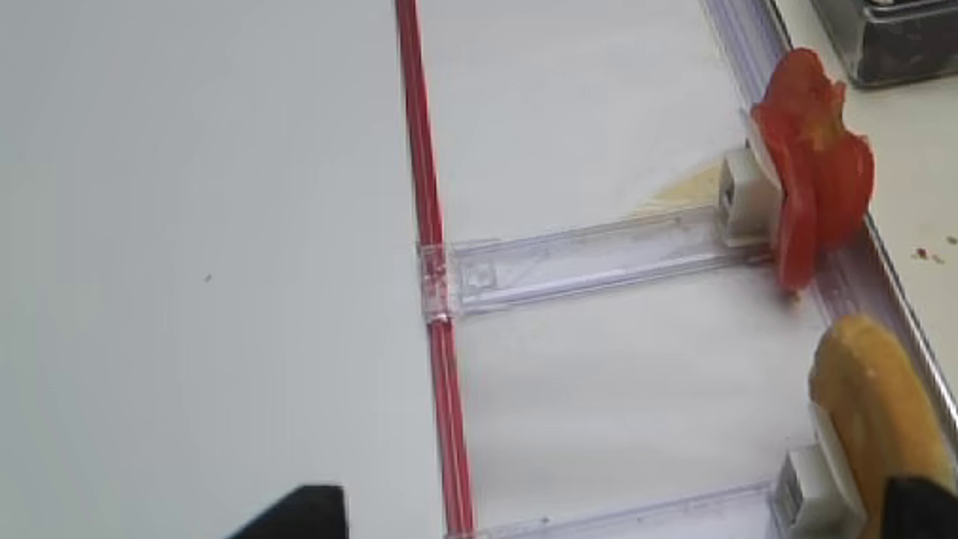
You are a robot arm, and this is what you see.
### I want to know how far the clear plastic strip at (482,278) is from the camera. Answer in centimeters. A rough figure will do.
41 cm

